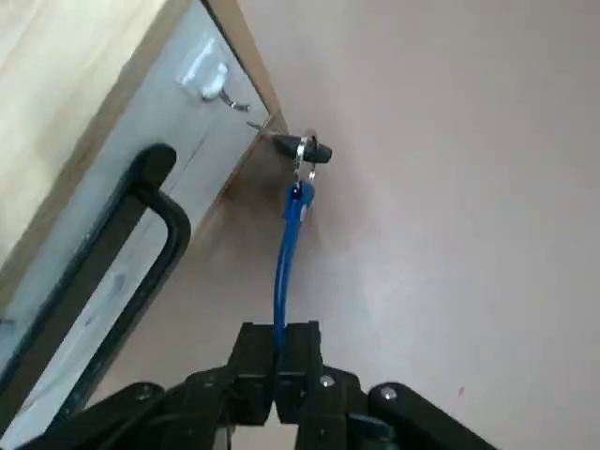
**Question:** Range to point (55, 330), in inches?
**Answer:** 6.9

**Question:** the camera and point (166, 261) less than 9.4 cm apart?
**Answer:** no

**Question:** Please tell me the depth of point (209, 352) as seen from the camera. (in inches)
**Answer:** 13.1

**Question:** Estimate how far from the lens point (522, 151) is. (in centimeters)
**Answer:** 30.7

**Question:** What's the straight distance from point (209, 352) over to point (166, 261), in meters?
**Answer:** 0.194

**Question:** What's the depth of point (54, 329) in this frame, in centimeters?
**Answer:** 17.3

